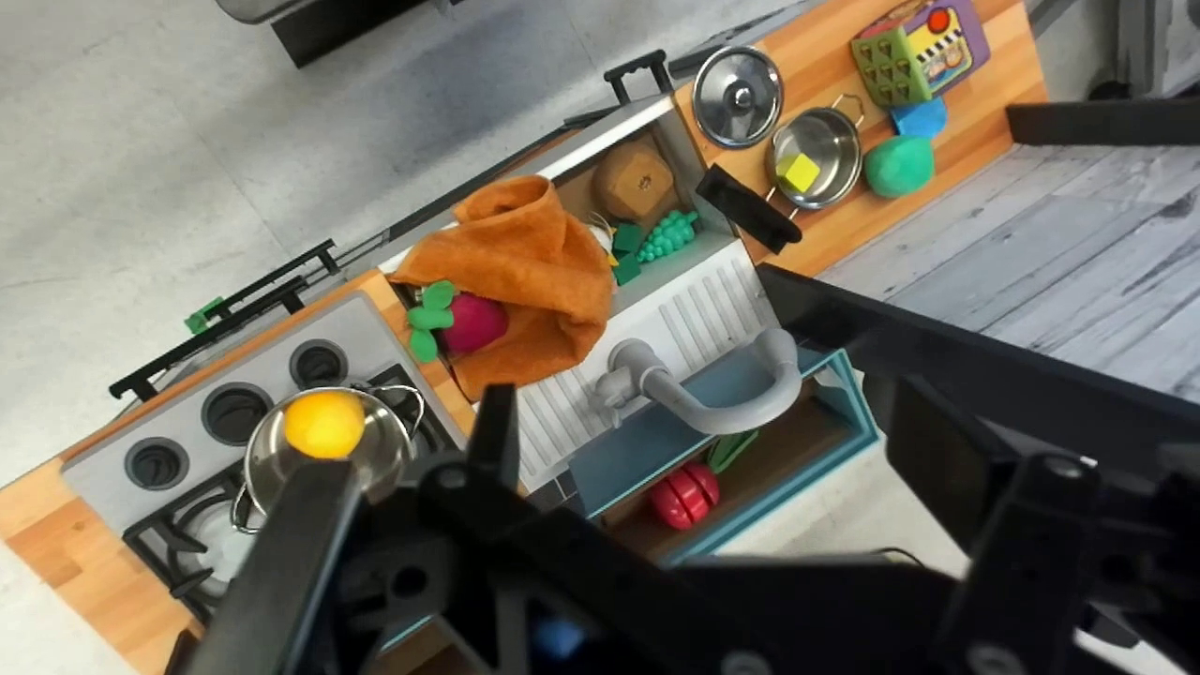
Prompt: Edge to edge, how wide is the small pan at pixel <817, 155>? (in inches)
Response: 4 inches

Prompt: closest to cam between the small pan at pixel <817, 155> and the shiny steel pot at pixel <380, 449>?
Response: The shiny steel pot

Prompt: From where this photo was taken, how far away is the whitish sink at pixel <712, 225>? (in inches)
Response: 29 inches

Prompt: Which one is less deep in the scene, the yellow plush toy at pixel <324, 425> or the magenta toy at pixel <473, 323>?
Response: The yellow plush toy

